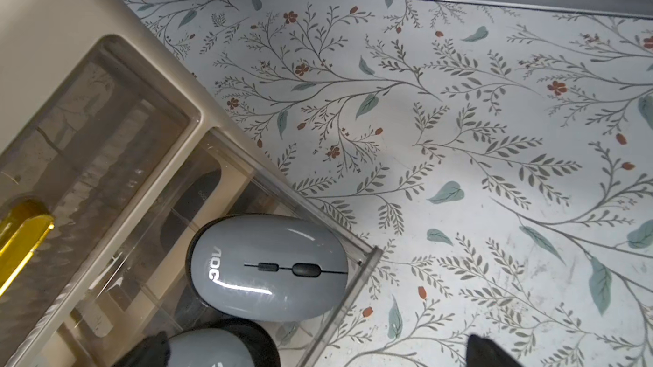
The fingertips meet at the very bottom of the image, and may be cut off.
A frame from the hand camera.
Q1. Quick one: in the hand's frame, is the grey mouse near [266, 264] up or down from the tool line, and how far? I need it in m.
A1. Down 0.036 meters

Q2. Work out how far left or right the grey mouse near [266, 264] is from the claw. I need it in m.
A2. Left 0.032 meters

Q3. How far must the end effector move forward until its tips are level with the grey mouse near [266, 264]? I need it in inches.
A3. 3.1 inches

